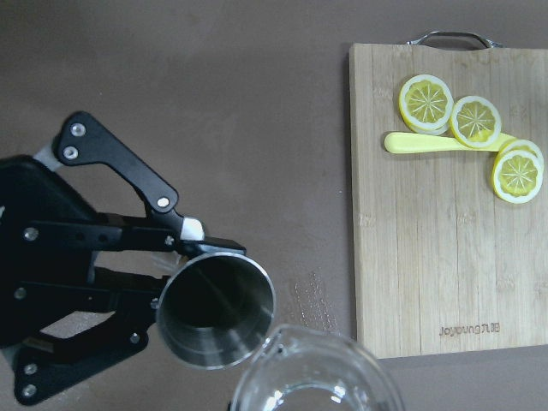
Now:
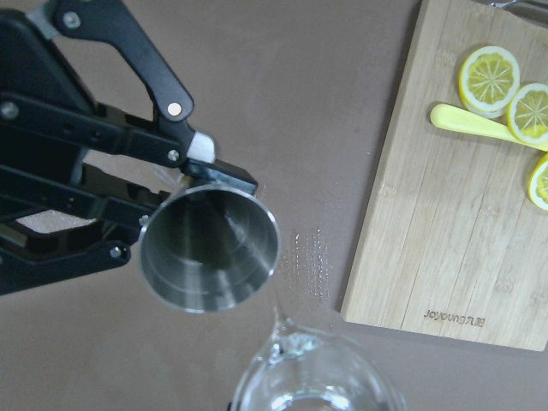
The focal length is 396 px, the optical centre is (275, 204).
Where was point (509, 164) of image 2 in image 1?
[469, 171]
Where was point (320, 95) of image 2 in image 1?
[283, 151]
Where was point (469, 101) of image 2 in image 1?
[414, 124]
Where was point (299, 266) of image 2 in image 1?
[305, 315]
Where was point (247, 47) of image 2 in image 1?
[208, 126]
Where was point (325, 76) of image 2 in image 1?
[283, 134]
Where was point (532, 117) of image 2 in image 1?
[474, 125]
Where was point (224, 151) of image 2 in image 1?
[208, 221]
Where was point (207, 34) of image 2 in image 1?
[171, 123]
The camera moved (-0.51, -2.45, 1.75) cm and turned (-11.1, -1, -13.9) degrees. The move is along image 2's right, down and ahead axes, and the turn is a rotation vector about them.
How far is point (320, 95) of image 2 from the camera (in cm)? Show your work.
Same point in image 1: (283, 151)
Lens distortion: small
With the camera's turn undone = (283, 151) rotated by (11.1, 1, 13.9) degrees = (313, 75)
Shift in y = 75 - 95 = -20 px
Pixels from centre = 75 - 204 = -129 px
Depth = (focal length * move down - pixels from centre * move ahead) / shift = (396 * (-2.45) - (-129) * 1.75) / (-20) = (-970.2 - (-225.75)) / (-20) = -744.45 / (-20) = 37.2 cm
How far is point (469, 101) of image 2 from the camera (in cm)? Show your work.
Same point in image 1: (414, 124)
Lens distortion: small
With the camera's turn undone = (414, 124) rotated by (11.1, 1, 13.9) degrees = (455, 80)
Shift in y = 80 - 101 = -21 px
Pixels from centre = 80 - 204 = -124 px
Depth = (focal length * move down - pixels from centre * move ahead) / shift = (396 * (-2.45) - (-124) * 1.75) / (-21) = (-970.2 - (-217)) / (-21) = -753.2 / (-21) = 35.9 cm
